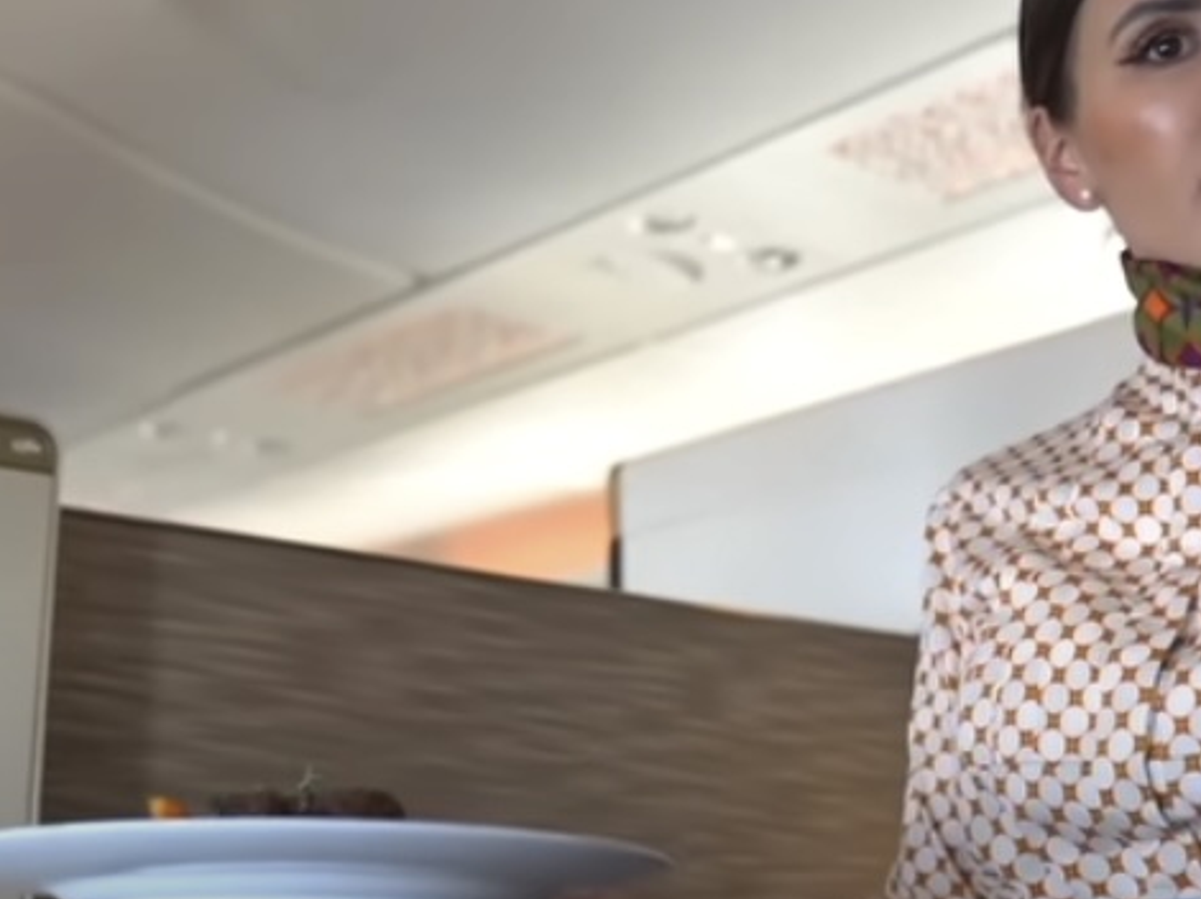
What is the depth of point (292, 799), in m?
0.84
